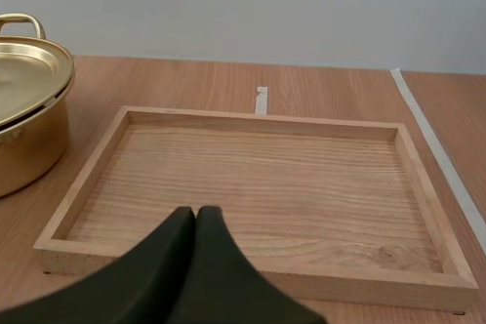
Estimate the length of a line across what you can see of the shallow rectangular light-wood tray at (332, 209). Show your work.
Actual size: about 25.8 cm
Edge pixels: (72, 186), (447, 219)
Size in the image = sqrt((447 - 72)^2 + (219 - 186)^2) = 376 px
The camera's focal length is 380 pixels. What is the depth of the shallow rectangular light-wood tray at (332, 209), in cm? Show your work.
Distance from the camera = focal length * actual size / size in the image = 380 * 25.8 / 376 = 26.1 cm
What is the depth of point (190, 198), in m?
0.281
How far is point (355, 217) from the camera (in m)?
0.268
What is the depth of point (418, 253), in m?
0.244
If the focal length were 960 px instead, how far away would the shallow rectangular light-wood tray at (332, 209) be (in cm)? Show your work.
Distance from the camera = focal length * actual size / size in the image = 960 * 25.8 / 376 = 65.9 cm
